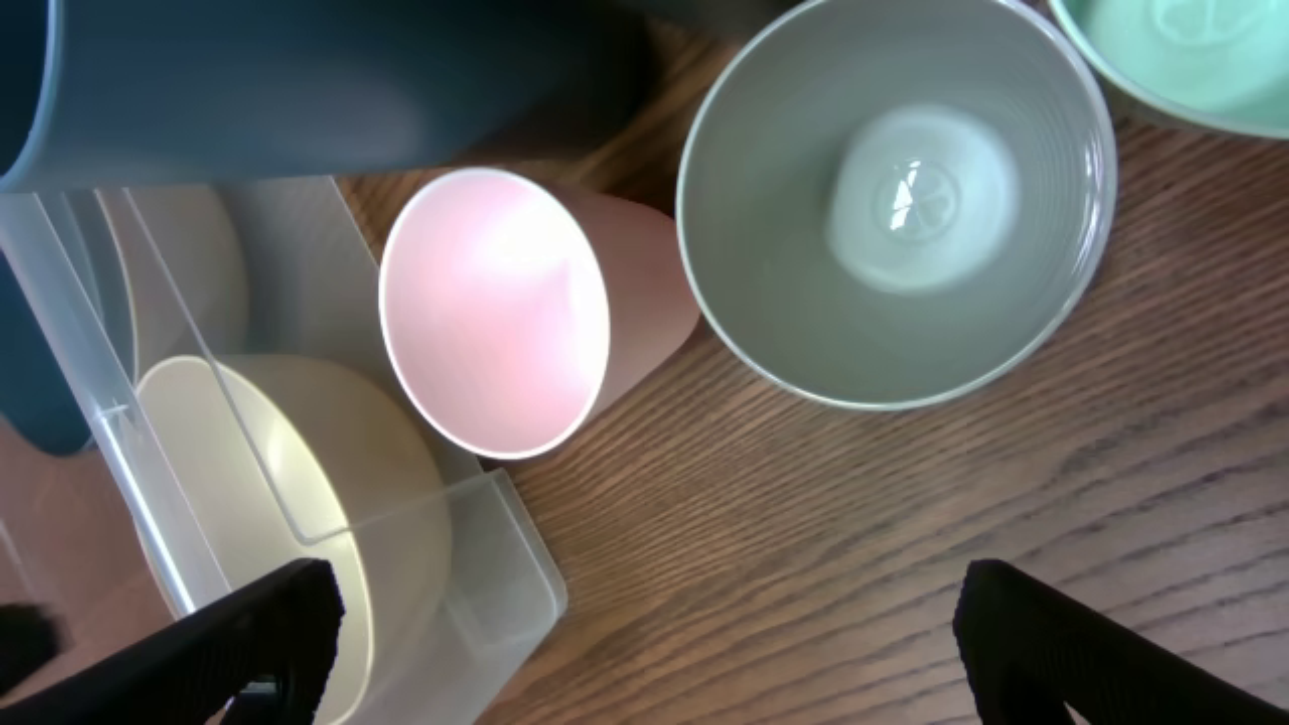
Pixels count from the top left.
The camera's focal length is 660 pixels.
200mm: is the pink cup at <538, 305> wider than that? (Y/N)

N

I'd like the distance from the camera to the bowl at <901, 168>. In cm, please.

The bowl at <901, 168> sits about 18.8cm away.

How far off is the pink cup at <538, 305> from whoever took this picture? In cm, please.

Roughly 21.9cm.

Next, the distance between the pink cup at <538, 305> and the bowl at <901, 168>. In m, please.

Around 0.119m.

